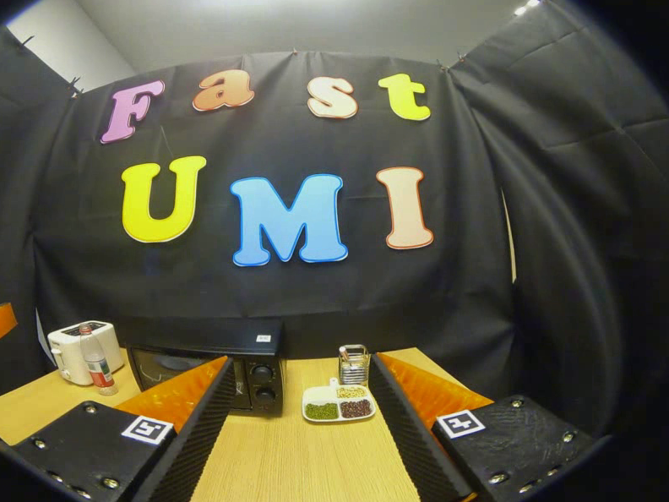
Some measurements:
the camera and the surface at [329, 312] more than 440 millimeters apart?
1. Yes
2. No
1
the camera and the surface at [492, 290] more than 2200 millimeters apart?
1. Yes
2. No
2
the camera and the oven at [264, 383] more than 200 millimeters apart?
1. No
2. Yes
2
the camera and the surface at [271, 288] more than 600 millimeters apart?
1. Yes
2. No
1
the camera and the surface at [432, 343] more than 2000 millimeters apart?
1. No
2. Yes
1
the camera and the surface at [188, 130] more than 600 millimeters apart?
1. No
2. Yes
2
